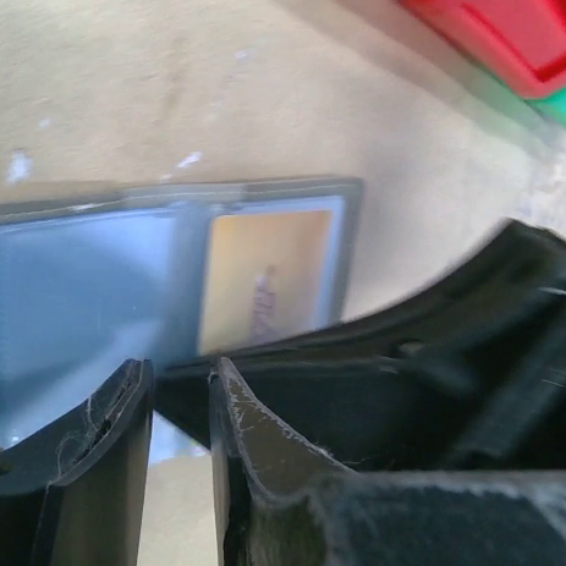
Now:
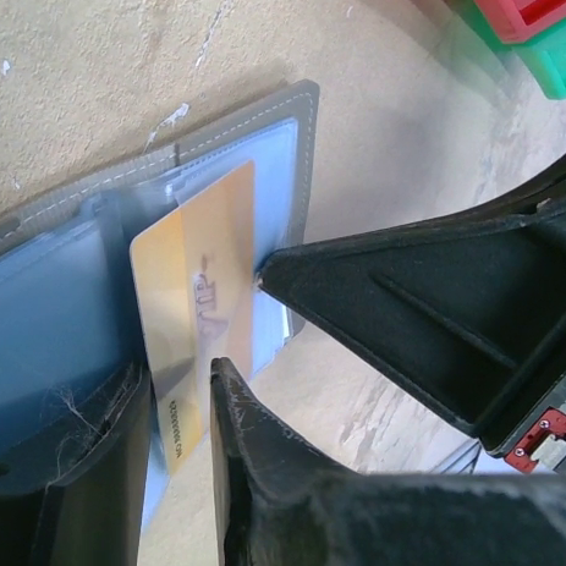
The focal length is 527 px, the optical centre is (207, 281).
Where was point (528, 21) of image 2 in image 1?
[543, 80]
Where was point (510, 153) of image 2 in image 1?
[554, 201]
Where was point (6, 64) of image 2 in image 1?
[45, 121]
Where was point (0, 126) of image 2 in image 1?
[37, 169]
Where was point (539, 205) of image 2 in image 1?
moved
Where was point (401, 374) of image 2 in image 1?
moved
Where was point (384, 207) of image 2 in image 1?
[402, 247]
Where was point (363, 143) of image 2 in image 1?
[377, 188]
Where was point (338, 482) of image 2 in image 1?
on the gripper
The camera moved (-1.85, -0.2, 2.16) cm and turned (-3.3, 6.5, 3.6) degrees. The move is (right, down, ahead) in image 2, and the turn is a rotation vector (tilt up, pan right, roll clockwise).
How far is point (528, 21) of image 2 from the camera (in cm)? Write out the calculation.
In image 1: (543, 80)
Lens distortion: small
With the camera's turn undone = (543, 80) rotated by (3.3, -6.5, -3.6) degrees = (458, 40)
Parallax in x = 458 − 528 = -70 px
Pixels from centre = 458 − 207 = 251 px
Depth = (focal length × move right − pixels from centre × move ahead) / parallax = (527 × (-1.85) − 251 × 2.16) / (-70) = (-974.95 − 542.16) / (-70) = -1517.11 / (-70) = 21.7 cm
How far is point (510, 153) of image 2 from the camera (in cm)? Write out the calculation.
In image 1: (554, 201)
Lens distortion: small
With the camera's turn undone = (554, 201) rotated by (3.3, -6.5, -3.6) degrees = (471, 157)
Parallax in x = 471 − 510 = -39 px
Pixels from centre = 471 − 207 = 264 px
Depth = (focal length × move right − pixels from centre × move ahead) / parallax = (527 × (-1.85) − 264 × 2.16) / (-39) = (-974.95 − 570.24) / (-39) = -1545.19 / (-39) = 39.6 cm
